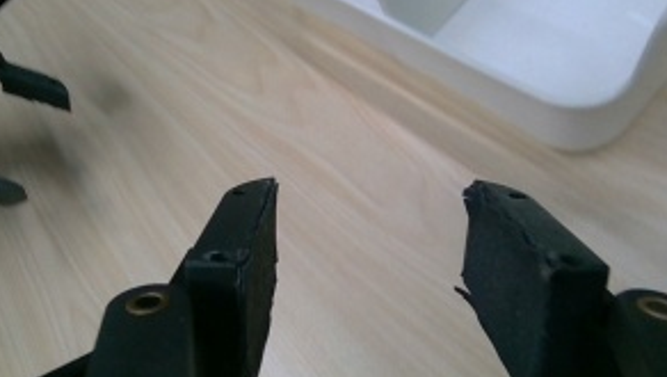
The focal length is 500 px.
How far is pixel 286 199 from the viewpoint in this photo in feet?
0.855

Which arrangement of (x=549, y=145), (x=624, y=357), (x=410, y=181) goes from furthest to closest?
(x=410, y=181), (x=549, y=145), (x=624, y=357)

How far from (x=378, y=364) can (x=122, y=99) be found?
0.847 ft

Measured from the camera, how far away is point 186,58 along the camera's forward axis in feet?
1.116

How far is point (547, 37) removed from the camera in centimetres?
24.2

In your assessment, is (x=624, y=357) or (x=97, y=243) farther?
(x=97, y=243)

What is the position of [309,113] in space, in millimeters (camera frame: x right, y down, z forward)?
(-14, -42, 279)

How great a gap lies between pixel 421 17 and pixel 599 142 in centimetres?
10.4

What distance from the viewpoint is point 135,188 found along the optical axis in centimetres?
30.6

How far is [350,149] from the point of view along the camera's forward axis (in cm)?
25.9

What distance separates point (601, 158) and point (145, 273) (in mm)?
235

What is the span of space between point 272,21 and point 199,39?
5.8cm

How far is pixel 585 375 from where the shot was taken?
75mm

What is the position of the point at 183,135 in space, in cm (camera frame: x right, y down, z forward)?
(-9.4, -3.3, 30.9)

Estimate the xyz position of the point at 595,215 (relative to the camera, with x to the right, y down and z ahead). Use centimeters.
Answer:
(10.6, 1.1, 20.3)

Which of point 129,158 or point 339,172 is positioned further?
point 129,158

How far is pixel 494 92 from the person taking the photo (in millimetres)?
201

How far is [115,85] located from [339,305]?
24.5 cm

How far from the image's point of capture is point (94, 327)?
0.273m

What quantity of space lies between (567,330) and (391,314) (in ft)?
0.484

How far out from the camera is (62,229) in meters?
0.315

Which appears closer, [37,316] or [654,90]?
[654,90]

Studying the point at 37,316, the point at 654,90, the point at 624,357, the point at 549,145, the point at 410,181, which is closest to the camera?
the point at 624,357
